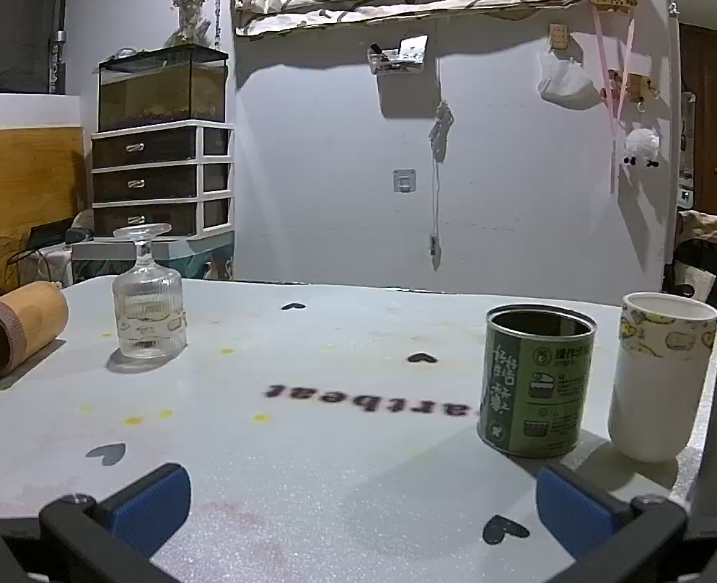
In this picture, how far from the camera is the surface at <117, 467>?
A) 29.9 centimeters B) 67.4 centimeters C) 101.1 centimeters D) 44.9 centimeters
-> A) 29.9 centimeters
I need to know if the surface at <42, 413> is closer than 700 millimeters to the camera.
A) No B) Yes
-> B) Yes
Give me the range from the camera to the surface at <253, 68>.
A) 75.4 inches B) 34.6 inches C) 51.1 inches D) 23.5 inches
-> C) 51.1 inches
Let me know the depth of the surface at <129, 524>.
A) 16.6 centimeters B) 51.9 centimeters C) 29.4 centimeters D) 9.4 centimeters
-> D) 9.4 centimeters
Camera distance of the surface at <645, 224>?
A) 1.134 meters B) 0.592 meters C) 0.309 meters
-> A) 1.134 meters
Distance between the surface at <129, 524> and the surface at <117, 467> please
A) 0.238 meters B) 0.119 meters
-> A) 0.238 meters
